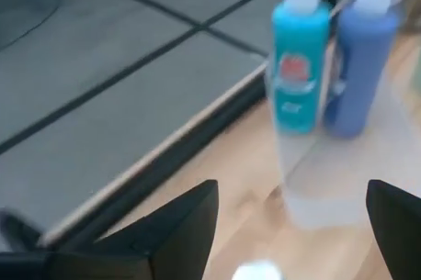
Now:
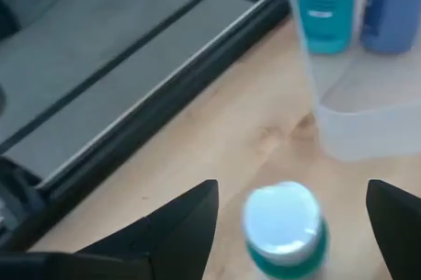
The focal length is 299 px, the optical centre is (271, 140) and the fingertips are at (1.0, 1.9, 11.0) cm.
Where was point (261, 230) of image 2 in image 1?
out of view
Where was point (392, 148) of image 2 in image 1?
[341, 221]
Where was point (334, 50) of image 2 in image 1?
[301, 132]
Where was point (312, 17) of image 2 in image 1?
[285, 109]
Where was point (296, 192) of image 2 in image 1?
[266, 271]
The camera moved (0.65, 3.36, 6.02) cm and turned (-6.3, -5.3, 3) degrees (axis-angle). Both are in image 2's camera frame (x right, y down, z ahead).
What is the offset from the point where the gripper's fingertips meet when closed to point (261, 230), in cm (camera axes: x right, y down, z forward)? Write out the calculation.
Match in image 1: out of view, so can't triangulate
Estimated depth: about 12.9 cm
Right of the camera = (x - centre x) * depth / focal length = (261 - 271) * 12.9 / 299 = -0.4 cm
Down from the camera = (y - centre y) * depth / focal length = (230 - 140) * 12.9 / 299 = 3.9 cm
From the fingertips = (right, down, depth) - fingertips = (-0.4, 3.9, 12.9) - (1.0, 1.9, 11.0) = (-1.4, 2.0, 1.9) cm
Between the fingers? no
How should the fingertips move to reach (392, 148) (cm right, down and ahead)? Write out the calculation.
Match in image 1: (341, 221)
Lens distortion: small
Without the rotation = (341, 221) rotated by (6.3, 5.3, -3) degrees = (372, 184)
Parallax in y = 184 - 148 = 36 px
Pixels from centre = 184 - 140 = 44 px
Depth = (focal length * move down - pixels from centre * move ahead) / parallax = (299 * 3.36 - 44 * 6.02) / 36 = (1004.64 - 264.88) / 36 = 739.76 / 36 = 20.5 cm
Right of the camera: about 8.4 cm
Down from the camera: about 0.5 cm
From the fingertips = (right, down, depth) - fingertips = (8.4, 0.5, 20.5) - (1.0, 1.9, 11.0) = (7.4, -1.4, 9.5) cm
Between the fingers? no
